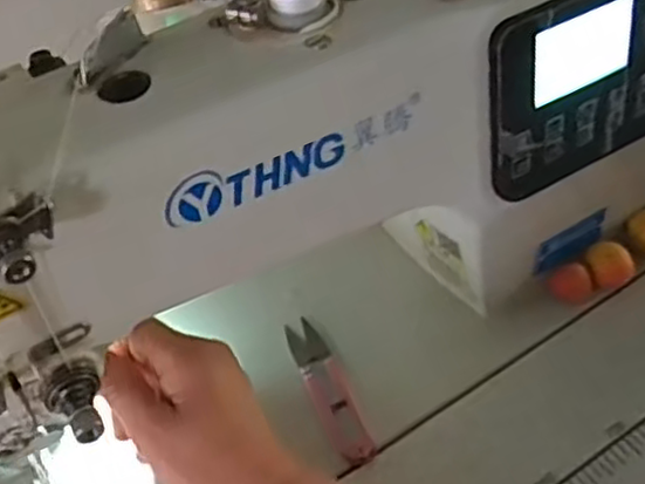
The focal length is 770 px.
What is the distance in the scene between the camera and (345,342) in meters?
0.488

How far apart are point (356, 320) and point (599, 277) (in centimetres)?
15.1

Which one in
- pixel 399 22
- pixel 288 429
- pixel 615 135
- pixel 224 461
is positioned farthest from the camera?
pixel 288 429

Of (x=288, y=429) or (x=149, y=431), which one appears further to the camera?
(x=288, y=429)

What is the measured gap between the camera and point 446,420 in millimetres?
446

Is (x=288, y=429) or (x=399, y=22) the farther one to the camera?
(x=288, y=429)

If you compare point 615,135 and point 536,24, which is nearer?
point 536,24

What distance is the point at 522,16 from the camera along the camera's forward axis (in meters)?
0.339

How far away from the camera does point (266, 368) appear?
19.20 inches

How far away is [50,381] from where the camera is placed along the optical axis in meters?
0.328

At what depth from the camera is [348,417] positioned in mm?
447

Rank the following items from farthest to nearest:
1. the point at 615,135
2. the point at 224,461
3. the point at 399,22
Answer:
the point at 615,135 > the point at 224,461 > the point at 399,22

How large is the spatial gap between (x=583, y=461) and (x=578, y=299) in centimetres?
10.2

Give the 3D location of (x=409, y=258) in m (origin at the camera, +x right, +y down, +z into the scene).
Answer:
(0.057, 0.010, 0.518)

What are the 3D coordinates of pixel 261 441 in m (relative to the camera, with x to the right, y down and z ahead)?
(-0.030, 0.095, 0.382)

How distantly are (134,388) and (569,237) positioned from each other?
0.910 ft

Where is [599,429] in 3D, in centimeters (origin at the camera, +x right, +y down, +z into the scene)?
(14.8, 9.9, 43.6)

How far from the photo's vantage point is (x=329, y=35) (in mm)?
324

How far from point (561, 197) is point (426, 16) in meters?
0.218

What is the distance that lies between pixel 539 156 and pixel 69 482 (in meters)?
0.308

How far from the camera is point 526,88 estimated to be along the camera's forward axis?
36.4 cm

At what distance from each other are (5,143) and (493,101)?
8.46 inches

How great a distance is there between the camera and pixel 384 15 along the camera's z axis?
13.07 inches
